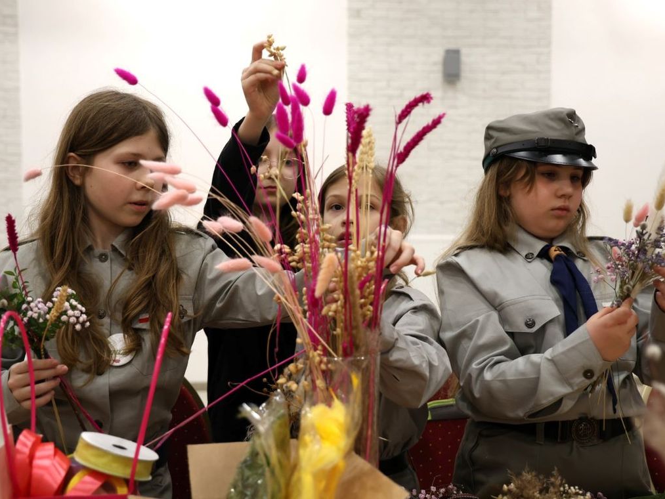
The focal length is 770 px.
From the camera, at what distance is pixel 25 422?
1.80m

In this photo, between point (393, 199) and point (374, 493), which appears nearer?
point (374, 493)

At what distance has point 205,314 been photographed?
1966 mm

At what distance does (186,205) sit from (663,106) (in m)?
7.20

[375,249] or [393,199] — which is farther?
[393,199]

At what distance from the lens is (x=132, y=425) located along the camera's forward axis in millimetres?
1828

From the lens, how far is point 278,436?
1.01m

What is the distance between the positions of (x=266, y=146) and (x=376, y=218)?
1.32 feet

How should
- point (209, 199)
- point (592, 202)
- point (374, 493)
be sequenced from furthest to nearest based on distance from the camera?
point (592, 202) → point (209, 199) → point (374, 493)

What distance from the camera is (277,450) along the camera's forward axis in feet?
3.31

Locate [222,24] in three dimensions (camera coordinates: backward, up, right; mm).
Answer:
(-7051, 2069, -1015)

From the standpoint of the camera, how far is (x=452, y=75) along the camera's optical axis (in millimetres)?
7390

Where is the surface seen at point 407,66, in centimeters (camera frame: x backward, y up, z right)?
(-738, 175, 72)

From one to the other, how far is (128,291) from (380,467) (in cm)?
74

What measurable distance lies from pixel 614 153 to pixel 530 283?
5871 mm

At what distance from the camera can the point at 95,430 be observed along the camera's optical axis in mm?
1720

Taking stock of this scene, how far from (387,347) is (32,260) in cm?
99

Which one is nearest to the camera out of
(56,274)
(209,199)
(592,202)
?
(56,274)

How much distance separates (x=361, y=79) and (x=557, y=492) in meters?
6.25

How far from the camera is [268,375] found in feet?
7.71

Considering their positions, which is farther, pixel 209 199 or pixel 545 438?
pixel 209 199

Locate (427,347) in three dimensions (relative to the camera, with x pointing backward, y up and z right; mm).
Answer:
(-1677, -214, 206)

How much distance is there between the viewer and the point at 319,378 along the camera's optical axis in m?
1.10
